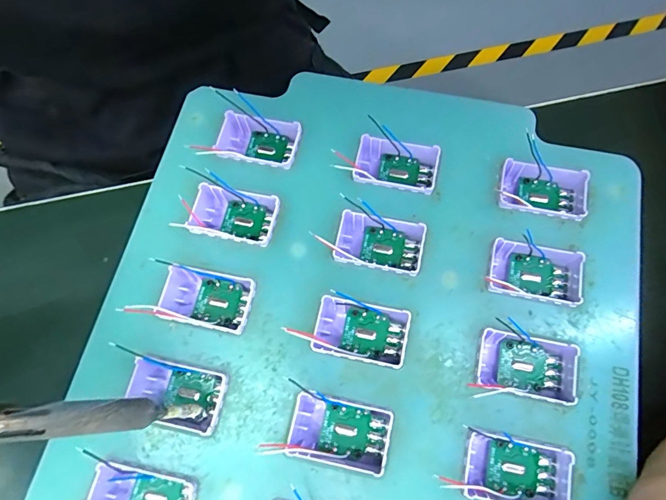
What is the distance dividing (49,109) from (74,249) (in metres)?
0.245

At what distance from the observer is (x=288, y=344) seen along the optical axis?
0.442ft

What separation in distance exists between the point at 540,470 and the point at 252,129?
0.163 m

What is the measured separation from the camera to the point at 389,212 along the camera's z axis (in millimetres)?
145

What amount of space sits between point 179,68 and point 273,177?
242 millimetres

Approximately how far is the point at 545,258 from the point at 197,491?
0.139m

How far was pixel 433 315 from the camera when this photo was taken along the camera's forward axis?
0.134 meters

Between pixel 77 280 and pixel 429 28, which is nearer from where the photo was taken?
pixel 77 280

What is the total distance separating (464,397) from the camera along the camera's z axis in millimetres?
124

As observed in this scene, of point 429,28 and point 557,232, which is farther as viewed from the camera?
point 429,28

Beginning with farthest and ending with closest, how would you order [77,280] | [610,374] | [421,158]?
[77,280] → [421,158] → [610,374]

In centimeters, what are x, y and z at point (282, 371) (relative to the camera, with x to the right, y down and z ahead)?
(-1.6, 4.0, 13.3)

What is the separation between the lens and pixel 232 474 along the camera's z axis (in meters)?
0.125

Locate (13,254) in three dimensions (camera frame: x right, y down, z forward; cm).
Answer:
(-14.2, 0.2, 19.2)

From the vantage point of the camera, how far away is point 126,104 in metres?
0.358

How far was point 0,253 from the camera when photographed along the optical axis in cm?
19.2

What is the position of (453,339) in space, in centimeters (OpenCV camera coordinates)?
(4.1, 3.0, 13.0)

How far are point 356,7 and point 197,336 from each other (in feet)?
6.518

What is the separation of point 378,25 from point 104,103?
1.689 metres

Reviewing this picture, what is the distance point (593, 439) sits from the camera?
0.116 meters

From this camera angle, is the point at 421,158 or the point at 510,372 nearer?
the point at 510,372

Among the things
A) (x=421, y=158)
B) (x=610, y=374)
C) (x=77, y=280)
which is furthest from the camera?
(x=77, y=280)

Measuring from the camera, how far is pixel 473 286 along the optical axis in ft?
0.443
